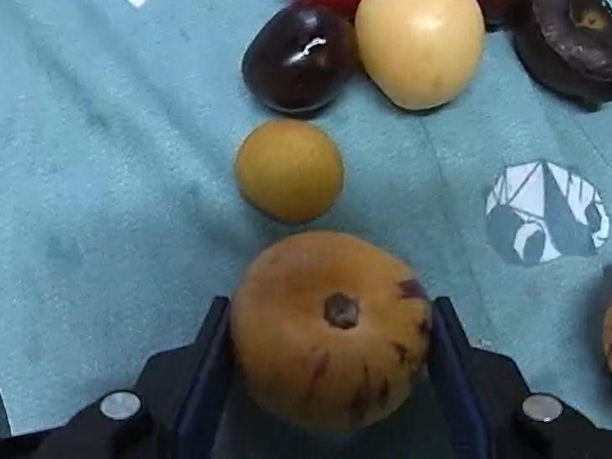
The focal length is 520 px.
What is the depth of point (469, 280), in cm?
13.8
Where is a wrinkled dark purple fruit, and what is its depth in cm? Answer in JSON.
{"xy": [572, 37], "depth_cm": 14.6}
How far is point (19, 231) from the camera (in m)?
0.13
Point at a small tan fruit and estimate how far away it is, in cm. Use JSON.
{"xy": [288, 169], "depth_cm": 12.3}
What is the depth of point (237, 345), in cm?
10.5
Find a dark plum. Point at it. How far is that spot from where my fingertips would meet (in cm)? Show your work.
Where the fingertips would meet: at (327, 311), depth ~ 13.1 cm
Dark plum: at (299, 58), depth ~ 13.0 cm
Forward = object depth - fingertip depth = 13.0 - 13.1 = -0.1 cm
Right of the fingertips ~ -0.7 cm
Down from the fingertips ~ -6.5 cm
Total distance = sqrt(forward**2 + right**2 + down**2) = sqrt((-0.1)**2 + (-0.7)**2 + (-6.5)**2) = 6.5 cm
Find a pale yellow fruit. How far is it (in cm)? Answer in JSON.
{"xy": [420, 37], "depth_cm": 12.9}
